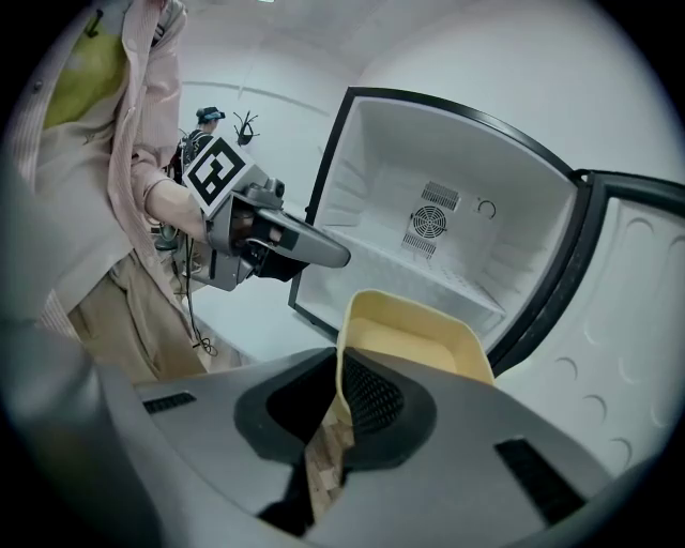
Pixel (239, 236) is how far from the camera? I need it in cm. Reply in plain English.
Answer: Seen from the camera, pixel (239, 236) lies at a depth of 14.4 centimeters.
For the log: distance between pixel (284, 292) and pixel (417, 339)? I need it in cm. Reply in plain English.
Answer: Between pixel (284, 292) and pixel (417, 339), the distance is 37.3 centimeters.
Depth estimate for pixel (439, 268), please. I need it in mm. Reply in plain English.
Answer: The distance between the lens and pixel (439, 268) is 358 millimeters.
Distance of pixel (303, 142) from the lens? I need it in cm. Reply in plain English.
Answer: Pixel (303, 142) sits 133.4 centimeters from the camera.
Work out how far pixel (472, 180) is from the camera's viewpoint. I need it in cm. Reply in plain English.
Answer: The camera sees pixel (472, 180) at a depth of 28.8 centimeters.
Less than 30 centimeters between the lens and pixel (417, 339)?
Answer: yep
